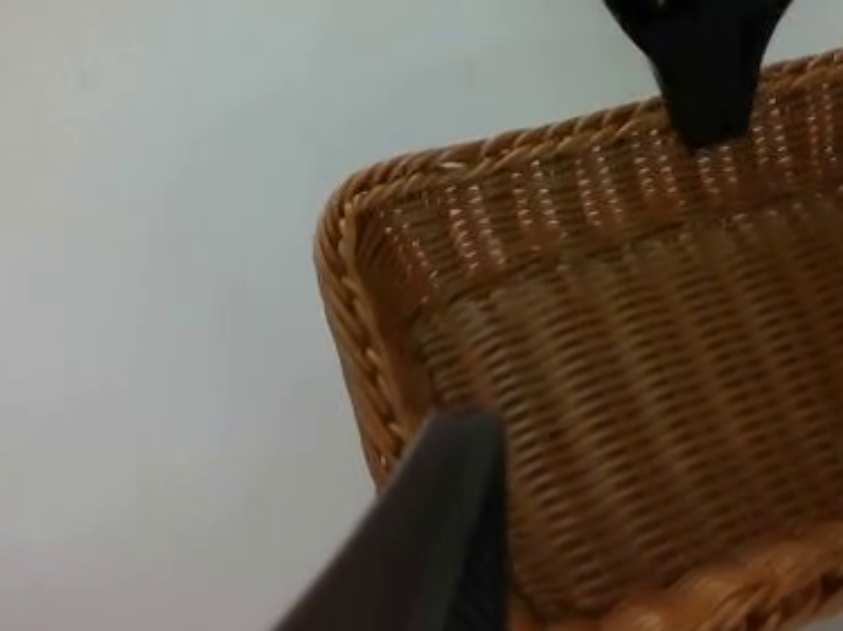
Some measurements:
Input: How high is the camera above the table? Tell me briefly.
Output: The lens's height over the table is 471mm.
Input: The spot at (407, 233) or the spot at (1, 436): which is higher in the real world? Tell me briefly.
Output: The one that's higher is the spot at (407, 233).
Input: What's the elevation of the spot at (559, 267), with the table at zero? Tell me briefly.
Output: Measured up from the table, the spot at (559, 267) is at 16mm.
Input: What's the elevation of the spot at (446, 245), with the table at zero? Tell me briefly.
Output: Measured up from the table, the spot at (446, 245) is at 36mm.
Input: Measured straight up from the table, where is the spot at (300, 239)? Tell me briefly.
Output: The spot at (300, 239) is 0mm above the table.
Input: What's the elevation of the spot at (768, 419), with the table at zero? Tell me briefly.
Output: Relative to the table, the height of the spot at (768, 419) is 15mm.
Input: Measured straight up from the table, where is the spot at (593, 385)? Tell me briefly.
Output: Relative to the table, the height of the spot at (593, 385) is 15mm.
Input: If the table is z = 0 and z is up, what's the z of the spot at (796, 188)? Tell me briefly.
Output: The spot at (796, 188) is 18mm above the table.
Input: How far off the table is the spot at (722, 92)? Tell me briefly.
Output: Measured up from the table, the spot at (722, 92) is at 151mm.
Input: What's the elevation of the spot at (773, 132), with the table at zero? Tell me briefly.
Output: Relative to the table, the height of the spot at (773, 132) is 46mm.
